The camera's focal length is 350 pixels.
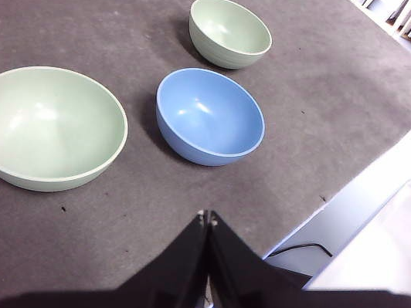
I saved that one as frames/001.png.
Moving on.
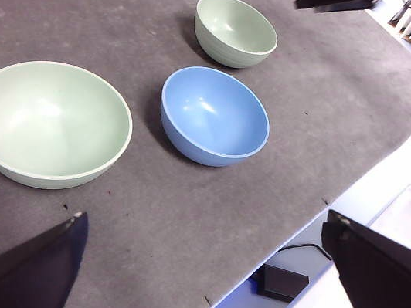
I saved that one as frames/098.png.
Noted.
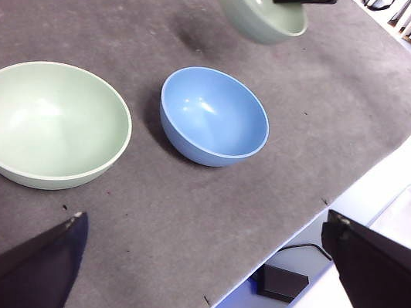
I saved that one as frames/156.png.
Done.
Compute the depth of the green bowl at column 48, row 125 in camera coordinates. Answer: About 37.3 cm
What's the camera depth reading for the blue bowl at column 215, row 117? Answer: About 47.3 cm
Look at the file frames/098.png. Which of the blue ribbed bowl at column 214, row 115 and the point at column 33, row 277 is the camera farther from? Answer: The blue ribbed bowl at column 214, row 115
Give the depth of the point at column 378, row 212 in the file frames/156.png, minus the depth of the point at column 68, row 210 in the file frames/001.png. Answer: 21.2 cm
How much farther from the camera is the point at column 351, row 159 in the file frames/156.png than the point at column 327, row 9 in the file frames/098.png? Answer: 11.9 cm
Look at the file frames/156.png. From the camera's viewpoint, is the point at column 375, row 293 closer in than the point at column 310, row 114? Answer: Yes
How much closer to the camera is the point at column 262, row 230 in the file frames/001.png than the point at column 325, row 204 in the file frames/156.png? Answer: 6.3 cm
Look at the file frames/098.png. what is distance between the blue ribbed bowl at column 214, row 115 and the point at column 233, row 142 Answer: About 5.3 cm
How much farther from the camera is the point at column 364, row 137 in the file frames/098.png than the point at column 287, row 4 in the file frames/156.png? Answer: 10.1 cm
